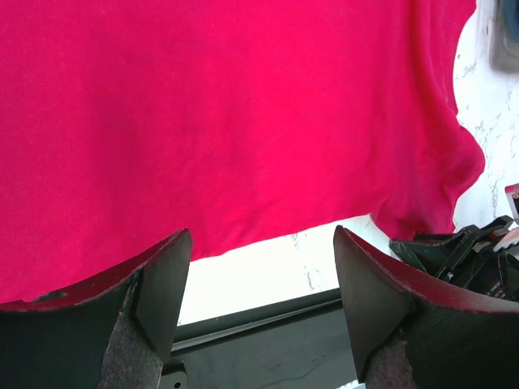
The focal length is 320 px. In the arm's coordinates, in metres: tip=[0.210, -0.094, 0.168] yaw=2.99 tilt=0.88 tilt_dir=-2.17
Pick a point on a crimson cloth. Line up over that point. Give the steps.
Crimson cloth: pixel (240, 121)
Where the gripper would land: (180, 199)
Error right in the image ≈ 0.058 m
Error up in the image ≈ 0.072 m
Image right, in the arm's axes = (cos(yaw), sin(yaw)) = (cos(2.99), sin(2.99)) = (-0.989, 0.151)
Image up, in the arm's axes = (-sin(yaw), cos(yaw)) = (-0.151, -0.989)
Move = error right · image right + error up · image up = 0.058 · (-0.989, 0.151) + 0.072 · (-0.151, -0.989) = (-0.068, -0.062) m
Goal = tip + move = (0.210, -0.094) + (-0.068, -0.062) = (0.142, -0.156) m
Length of the move = √((-0.068)² + (-0.062)²) = 0.092 m
Already lined up (within 0.02 m)? 0.092 ≥ 0.02, so no
